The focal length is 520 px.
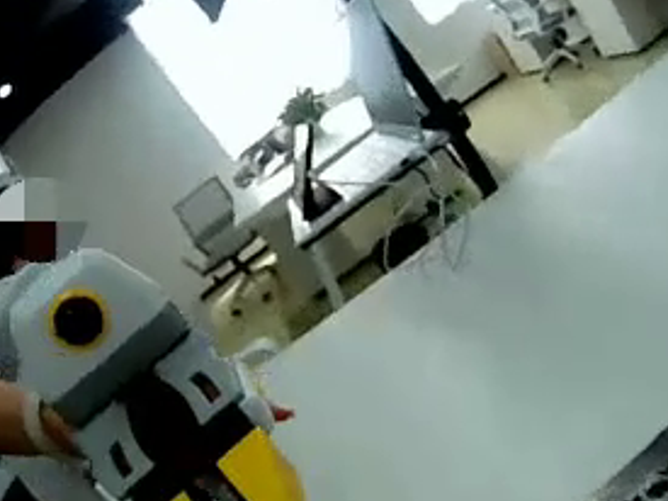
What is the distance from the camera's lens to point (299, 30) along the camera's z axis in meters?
4.135

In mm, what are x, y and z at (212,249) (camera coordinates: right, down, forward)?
(-910, -13, 3800)

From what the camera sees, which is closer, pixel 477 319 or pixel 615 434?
pixel 615 434

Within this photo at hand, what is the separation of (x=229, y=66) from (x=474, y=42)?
91.49 inches

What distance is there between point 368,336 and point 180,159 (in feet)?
13.480

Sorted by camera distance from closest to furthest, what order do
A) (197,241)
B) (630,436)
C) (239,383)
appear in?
(239,383), (630,436), (197,241)

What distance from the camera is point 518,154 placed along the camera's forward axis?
3081 mm

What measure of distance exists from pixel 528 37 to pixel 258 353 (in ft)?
13.249

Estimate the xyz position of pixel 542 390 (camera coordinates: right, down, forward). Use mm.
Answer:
(161, 103, 360)

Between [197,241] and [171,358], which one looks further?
[197,241]

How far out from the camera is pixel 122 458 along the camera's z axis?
191 millimetres

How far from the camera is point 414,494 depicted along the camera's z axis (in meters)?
0.347

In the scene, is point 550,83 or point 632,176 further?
point 550,83

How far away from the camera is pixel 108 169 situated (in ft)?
14.141

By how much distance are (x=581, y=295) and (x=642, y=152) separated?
0.267 metres

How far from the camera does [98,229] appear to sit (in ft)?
14.393

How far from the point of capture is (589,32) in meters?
3.652

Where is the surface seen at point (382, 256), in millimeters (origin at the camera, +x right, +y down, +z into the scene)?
(221, 27, 2323)

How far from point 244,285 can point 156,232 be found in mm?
1056

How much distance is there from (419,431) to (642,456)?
217 mm

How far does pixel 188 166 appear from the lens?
437.8 cm

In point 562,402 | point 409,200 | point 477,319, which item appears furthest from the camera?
point 409,200

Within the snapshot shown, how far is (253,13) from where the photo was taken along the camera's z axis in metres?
4.095
